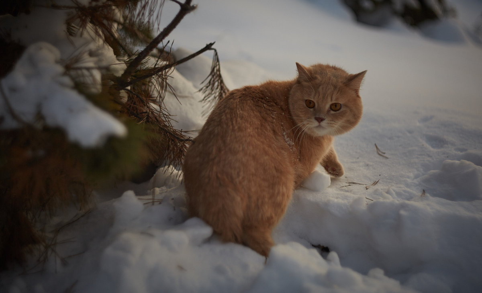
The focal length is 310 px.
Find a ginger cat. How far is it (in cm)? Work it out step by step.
Pixel: (268, 150)
Edges: (203, 219), (343, 70)
Span in the image = √((343 - 203)² + (219 - 70)²) = 204 px
Actual span ≈ 31.0 cm
Depth = focal length × actual span / span in the image = 310 × 31.0 / 204 = 47.1 cm
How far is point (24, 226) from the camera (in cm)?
40.5
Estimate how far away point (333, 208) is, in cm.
49.8
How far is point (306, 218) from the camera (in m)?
0.516
